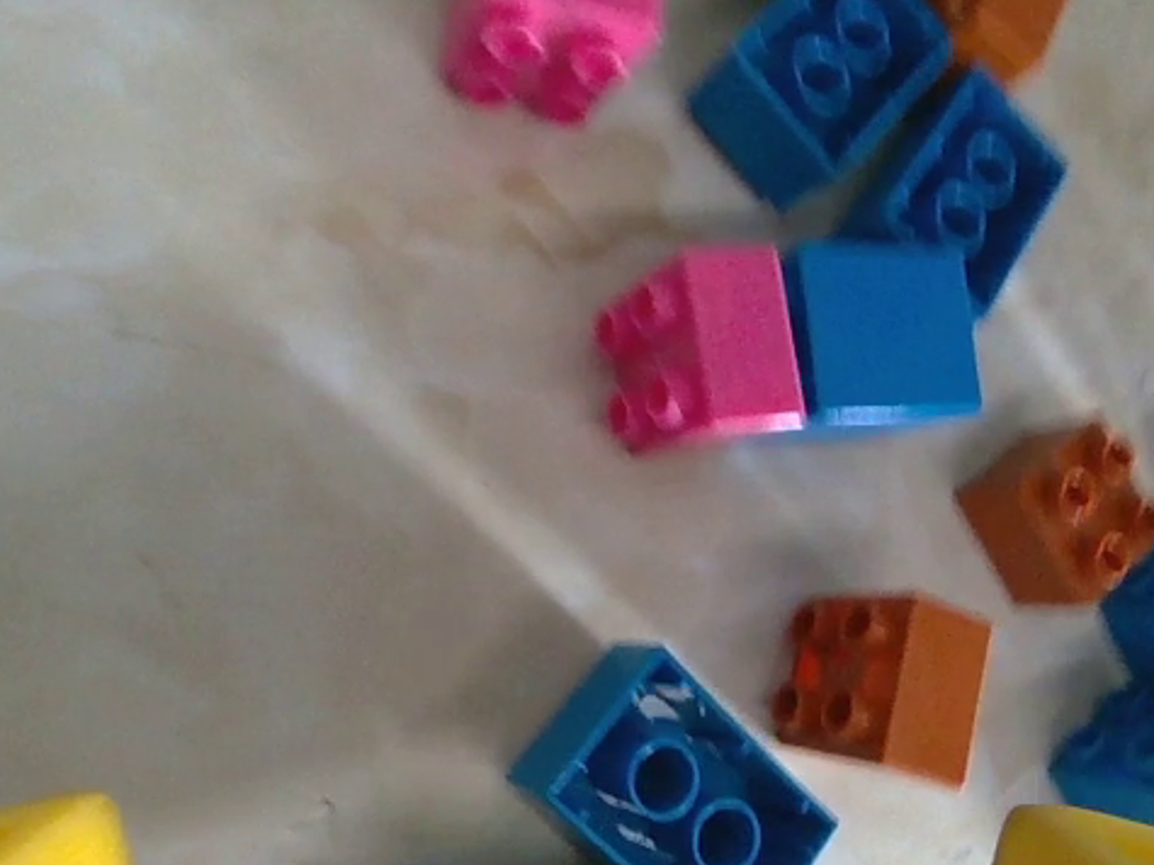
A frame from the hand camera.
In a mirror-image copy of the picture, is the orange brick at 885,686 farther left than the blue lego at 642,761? yes
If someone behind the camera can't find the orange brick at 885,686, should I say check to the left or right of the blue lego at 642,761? right
